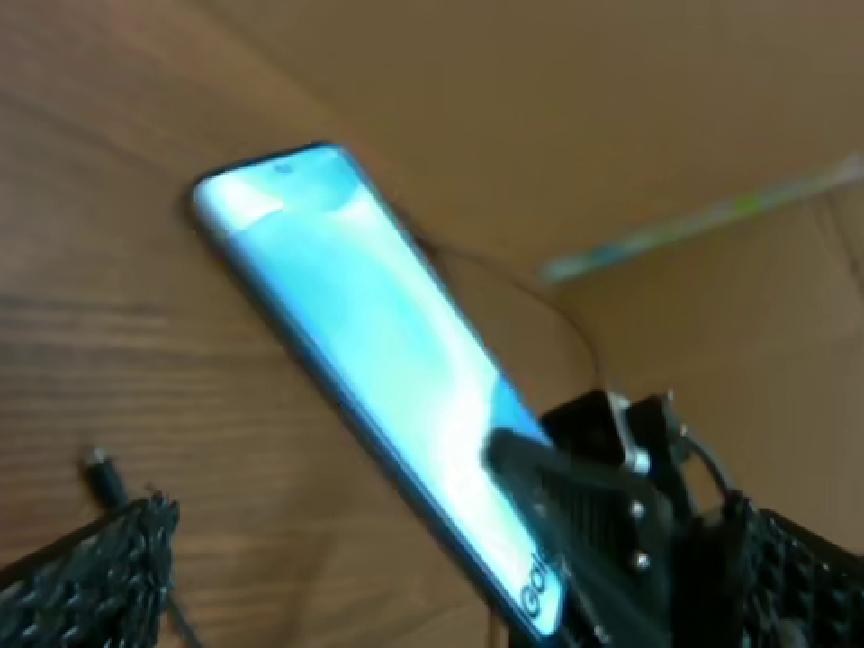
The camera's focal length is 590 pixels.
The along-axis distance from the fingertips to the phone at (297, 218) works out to 3 inches.
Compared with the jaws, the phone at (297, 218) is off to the left.
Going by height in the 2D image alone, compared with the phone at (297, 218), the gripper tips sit lower.
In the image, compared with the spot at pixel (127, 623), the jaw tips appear higher.
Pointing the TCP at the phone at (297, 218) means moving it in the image up.
